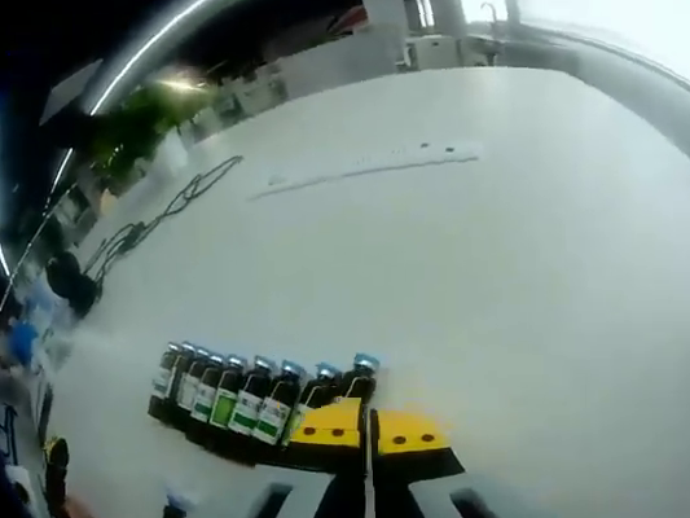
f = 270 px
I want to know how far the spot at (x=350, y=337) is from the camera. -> The z-distance from the camera to the spot at (x=350, y=337) is 6.6in.
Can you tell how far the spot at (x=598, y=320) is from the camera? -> From where the picture was taken, the spot at (x=598, y=320) is about 4.3in away.
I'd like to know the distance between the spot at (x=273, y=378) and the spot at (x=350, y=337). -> The 3D distance between the spot at (x=273, y=378) and the spot at (x=350, y=337) comes to 2.2in.
